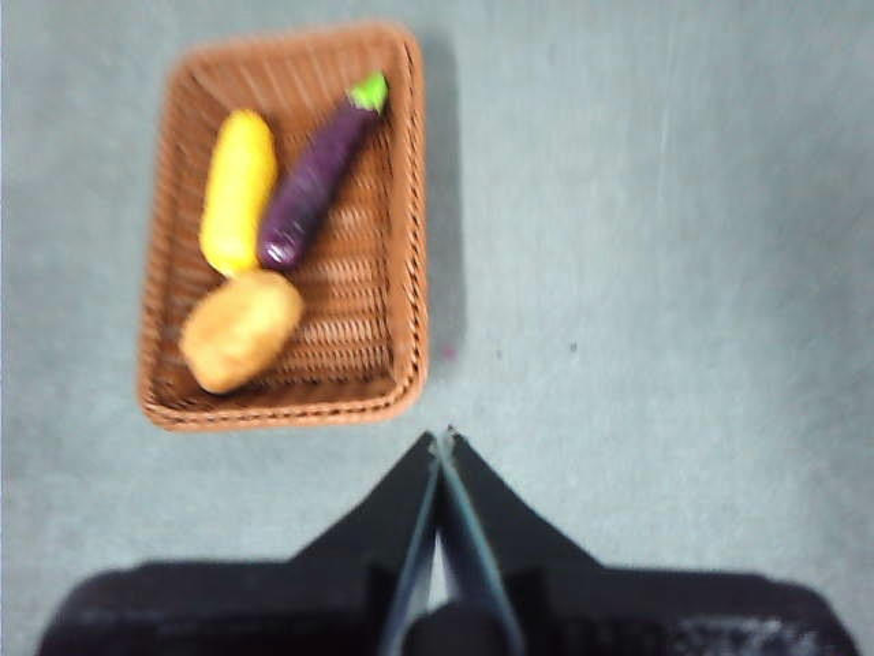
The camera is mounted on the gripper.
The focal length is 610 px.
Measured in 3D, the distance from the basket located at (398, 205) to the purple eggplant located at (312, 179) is 2.5 inches.
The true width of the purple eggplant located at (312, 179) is 1.3 inches.
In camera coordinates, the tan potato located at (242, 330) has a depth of 15.6 inches.
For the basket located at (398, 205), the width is 7.6 inches.
